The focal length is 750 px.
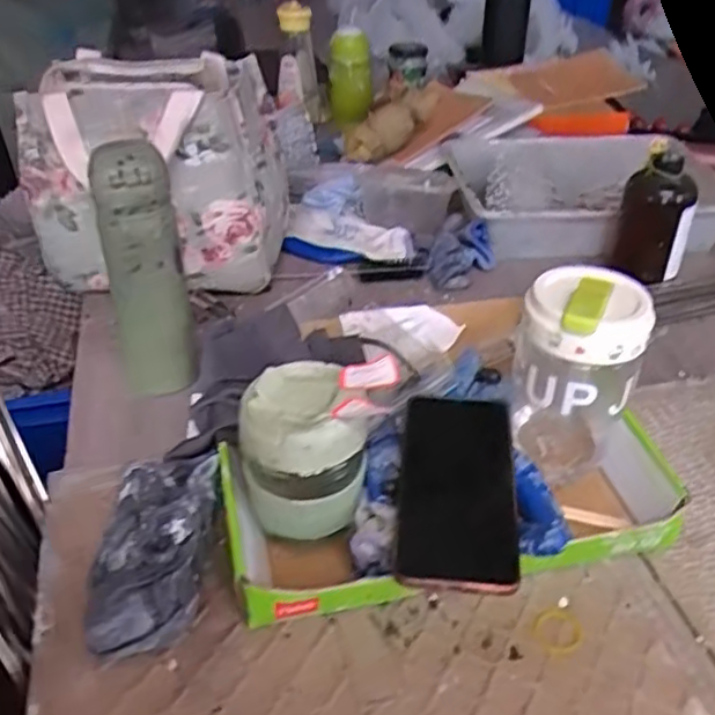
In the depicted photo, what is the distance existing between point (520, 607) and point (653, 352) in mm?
343

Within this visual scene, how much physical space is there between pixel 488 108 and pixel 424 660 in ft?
2.592

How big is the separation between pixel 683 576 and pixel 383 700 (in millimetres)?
220

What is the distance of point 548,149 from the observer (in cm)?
99.0

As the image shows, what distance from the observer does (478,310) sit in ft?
2.230

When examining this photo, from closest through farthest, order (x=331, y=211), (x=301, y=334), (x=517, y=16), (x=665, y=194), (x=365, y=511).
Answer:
(x=365, y=511) < (x=301, y=334) < (x=665, y=194) < (x=331, y=211) < (x=517, y=16)

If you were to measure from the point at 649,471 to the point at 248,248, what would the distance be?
435mm

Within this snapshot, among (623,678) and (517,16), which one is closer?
(623,678)

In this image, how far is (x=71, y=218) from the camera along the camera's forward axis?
0.751m

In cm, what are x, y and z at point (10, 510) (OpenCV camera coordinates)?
(-31.7, 14.0, 68.8)

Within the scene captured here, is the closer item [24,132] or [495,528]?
[495,528]

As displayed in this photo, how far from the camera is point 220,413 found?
1.794 feet

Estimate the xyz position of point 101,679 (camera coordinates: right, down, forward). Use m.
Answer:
(-0.151, 0.190, 0.443)

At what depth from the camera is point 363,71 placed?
1.158 meters

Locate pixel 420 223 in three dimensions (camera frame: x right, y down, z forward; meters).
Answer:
(0.076, -0.161, 0.907)

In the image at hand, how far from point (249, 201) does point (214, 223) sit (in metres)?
0.041

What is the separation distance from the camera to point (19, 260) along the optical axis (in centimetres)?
104.3

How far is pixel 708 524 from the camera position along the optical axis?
536mm

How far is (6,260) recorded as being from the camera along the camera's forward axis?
3.429 feet

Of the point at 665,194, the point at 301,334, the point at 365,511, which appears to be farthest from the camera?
the point at 665,194

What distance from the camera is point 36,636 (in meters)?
0.465

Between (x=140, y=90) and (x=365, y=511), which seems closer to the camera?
(x=365, y=511)

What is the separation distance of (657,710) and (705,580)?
107 millimetres
